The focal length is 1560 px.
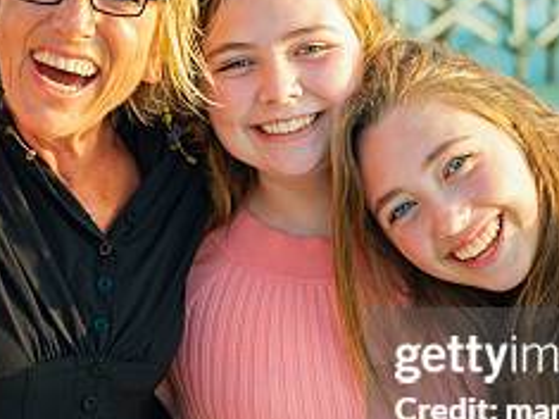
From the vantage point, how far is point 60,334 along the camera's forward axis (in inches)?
114

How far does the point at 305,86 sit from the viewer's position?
3.04 m

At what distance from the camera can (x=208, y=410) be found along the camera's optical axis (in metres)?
3.05

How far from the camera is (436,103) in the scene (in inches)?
114

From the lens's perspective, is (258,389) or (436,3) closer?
(258,389)

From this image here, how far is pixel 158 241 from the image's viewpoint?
307 centimetres

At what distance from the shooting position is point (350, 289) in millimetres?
2965

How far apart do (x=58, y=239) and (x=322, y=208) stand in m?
0.54

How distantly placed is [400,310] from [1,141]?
85 centimetres

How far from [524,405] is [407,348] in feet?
0.79

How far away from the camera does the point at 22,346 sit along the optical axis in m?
2.87

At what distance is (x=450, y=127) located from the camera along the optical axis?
9.44 feet

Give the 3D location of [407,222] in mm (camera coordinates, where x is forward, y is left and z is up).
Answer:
(2879, -236, -24)

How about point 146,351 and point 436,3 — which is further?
point 436,3

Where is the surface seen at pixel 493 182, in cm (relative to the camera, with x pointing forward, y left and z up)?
(285, -39, 5)

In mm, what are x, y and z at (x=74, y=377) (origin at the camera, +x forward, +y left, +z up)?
(2895, 380, -312)

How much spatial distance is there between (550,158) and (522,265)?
22 centimetres

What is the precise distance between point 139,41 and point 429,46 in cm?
58

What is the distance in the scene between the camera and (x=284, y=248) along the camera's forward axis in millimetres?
3097

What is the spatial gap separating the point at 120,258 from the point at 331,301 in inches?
16.4
